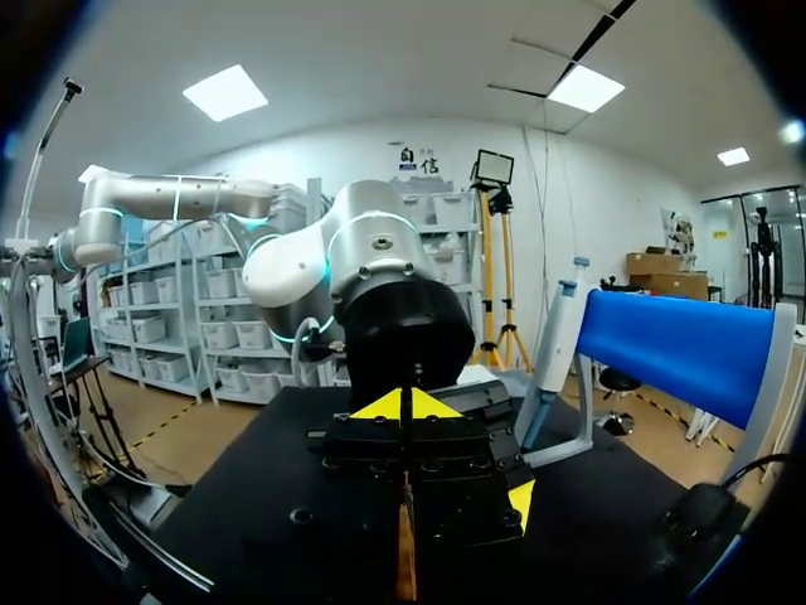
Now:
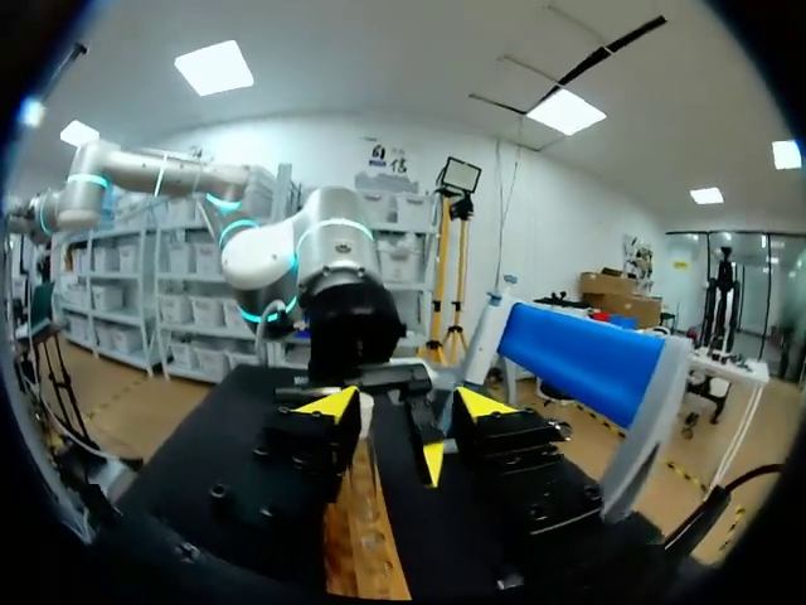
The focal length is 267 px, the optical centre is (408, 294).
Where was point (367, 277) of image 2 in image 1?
[416, 275]
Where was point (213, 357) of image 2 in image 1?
[262, 379]
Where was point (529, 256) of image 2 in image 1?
[573, 243]
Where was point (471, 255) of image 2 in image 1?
[515, 249]
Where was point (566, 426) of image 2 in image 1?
[627, 418]
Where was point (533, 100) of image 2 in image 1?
[551, 81]
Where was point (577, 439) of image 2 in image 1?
[640, 430]
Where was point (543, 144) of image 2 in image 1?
[569, 126]
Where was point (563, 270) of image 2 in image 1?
[607, 254]
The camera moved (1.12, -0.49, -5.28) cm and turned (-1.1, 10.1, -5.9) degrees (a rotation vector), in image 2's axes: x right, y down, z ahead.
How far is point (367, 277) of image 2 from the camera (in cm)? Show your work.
In image 1: (416, 275)
Lens distortion: small
With the camera's turn undone = (416, 275) rotated by (1.1, -10.1, 5.9) degrees = (371, 268)
Parallax in y = 268 − 277 = -9 px, too small to triangulate
Estimated depth ≈ 26.4 cm
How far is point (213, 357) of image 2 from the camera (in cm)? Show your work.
In image 1: (262, 379)
Lens distortion: too large to triangulate
Estimated depth ≈ 163.4 cm
